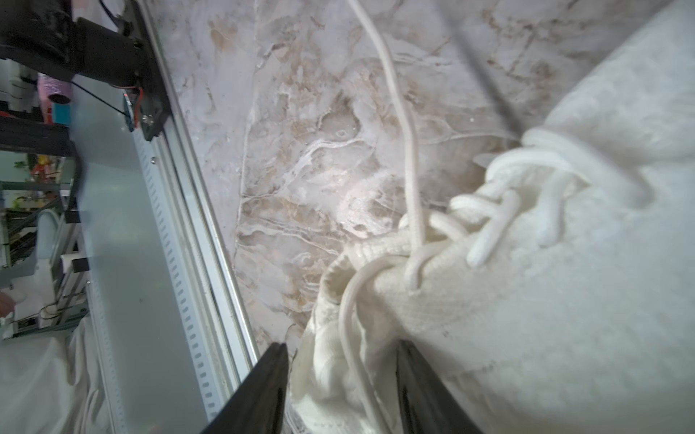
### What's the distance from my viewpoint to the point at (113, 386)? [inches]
19.4 inches.

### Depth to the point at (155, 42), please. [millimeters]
About 336 millimeters from the camera.

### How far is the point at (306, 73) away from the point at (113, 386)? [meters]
Roughly 0.682 meters.

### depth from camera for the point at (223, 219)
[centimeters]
About 26.3 centimeters.

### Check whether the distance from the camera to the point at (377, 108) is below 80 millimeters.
No.

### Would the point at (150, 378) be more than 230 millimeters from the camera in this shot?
Yes.

